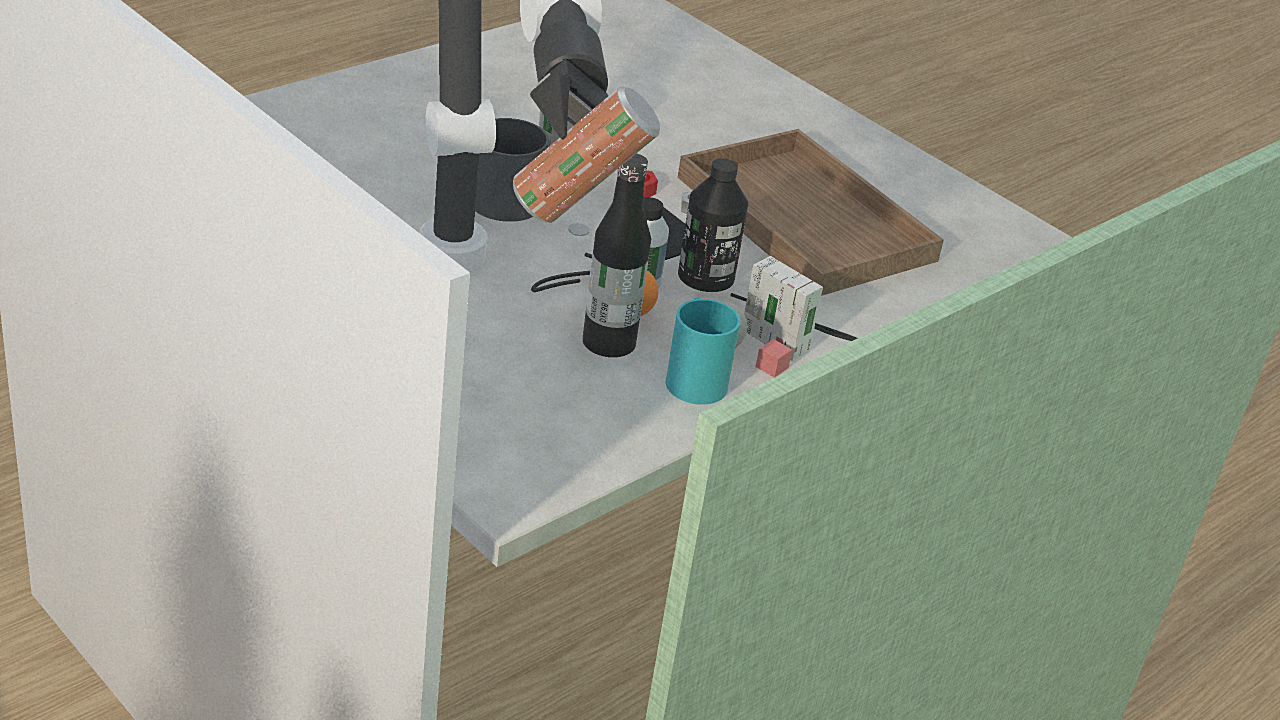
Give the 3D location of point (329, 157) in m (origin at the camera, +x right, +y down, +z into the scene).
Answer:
(-0.386, -0.252, 2.224)

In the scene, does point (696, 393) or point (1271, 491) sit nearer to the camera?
point (696, 393)

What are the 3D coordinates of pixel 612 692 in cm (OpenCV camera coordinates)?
(-3.9, 46.9, 252.0)

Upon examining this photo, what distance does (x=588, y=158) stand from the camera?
153.2 cm

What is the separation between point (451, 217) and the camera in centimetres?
201.7

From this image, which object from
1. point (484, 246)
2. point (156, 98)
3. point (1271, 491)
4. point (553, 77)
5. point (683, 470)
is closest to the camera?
point (553, 77)

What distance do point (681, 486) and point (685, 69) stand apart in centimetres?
71.9

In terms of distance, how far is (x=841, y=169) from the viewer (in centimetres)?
229.9

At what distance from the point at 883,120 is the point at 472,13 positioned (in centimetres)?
224.0

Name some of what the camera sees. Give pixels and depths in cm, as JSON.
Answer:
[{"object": "bottle", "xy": [713, 230], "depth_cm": 203.1}]

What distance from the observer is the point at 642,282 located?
1.913m

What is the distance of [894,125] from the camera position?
4008 mm

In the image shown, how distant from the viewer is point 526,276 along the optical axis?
2062 millimetres

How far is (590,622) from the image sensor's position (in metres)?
2.627

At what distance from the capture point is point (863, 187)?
2271mm

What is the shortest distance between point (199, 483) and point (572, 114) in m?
0.649

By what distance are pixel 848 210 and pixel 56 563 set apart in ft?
3.801

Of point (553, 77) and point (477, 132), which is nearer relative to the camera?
point (553, 77)
